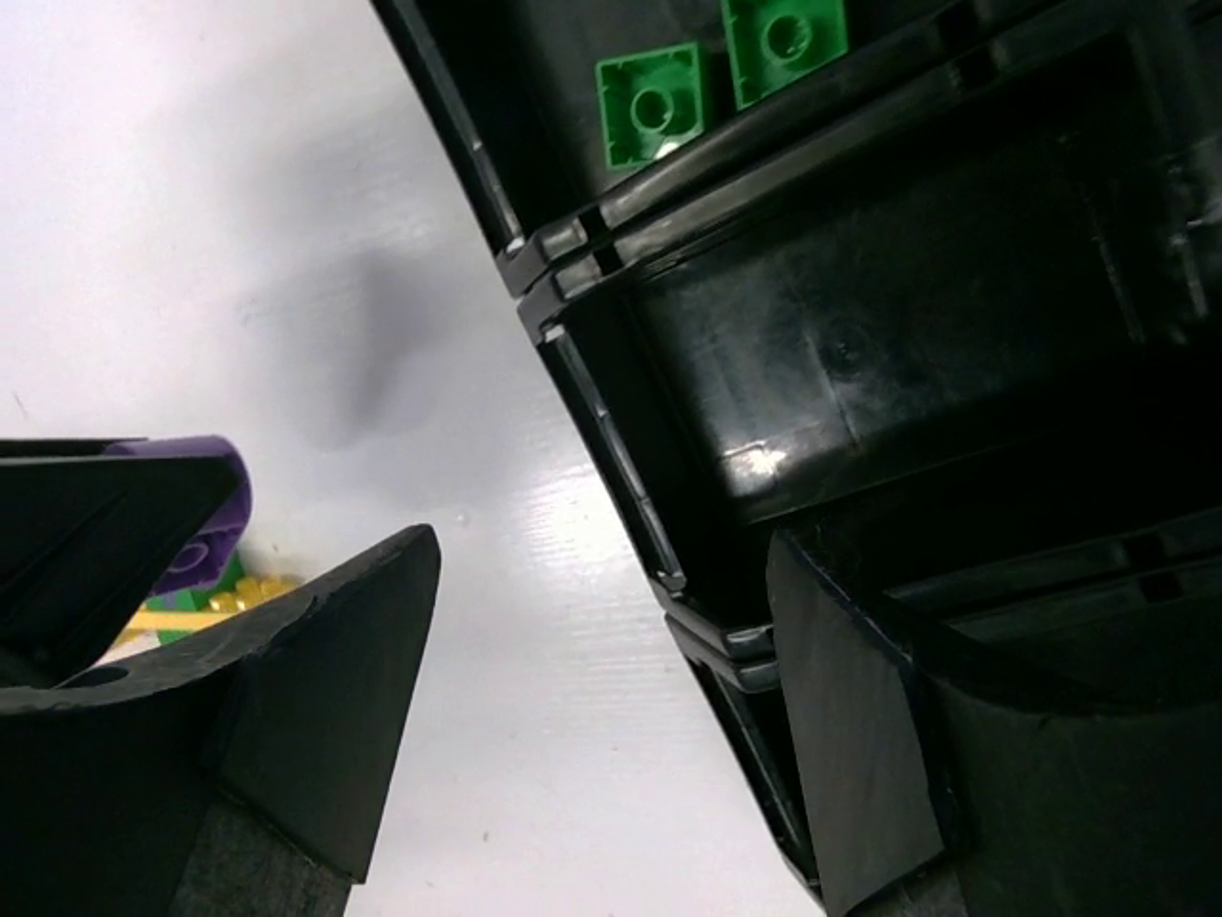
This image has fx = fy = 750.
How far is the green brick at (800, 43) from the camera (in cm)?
20.7
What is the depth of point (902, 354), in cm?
24.7
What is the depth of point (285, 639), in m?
0.088
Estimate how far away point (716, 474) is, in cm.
27.8
